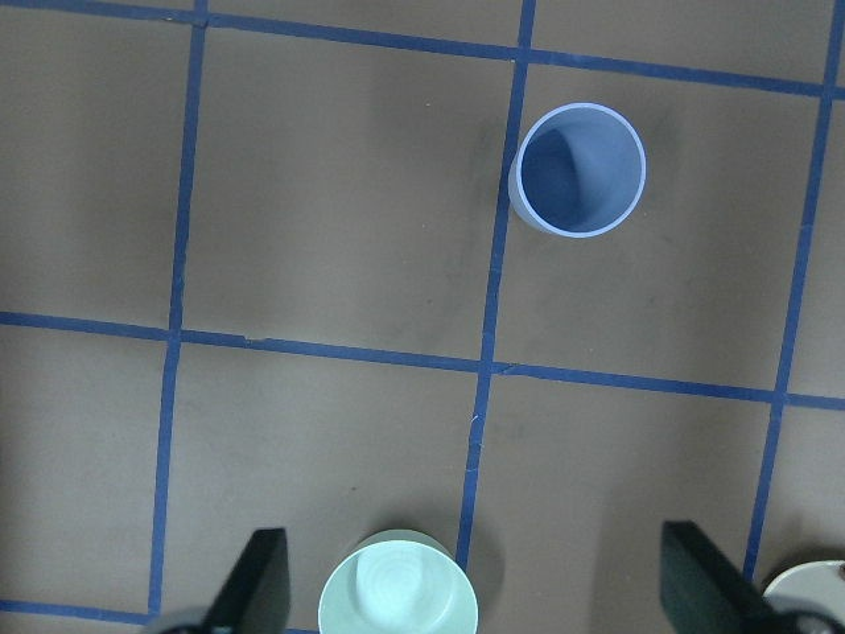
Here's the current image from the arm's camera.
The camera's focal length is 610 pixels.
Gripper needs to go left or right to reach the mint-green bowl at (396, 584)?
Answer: That's left.
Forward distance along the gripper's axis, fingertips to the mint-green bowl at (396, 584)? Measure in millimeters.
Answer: Estimated 323 millimeters.
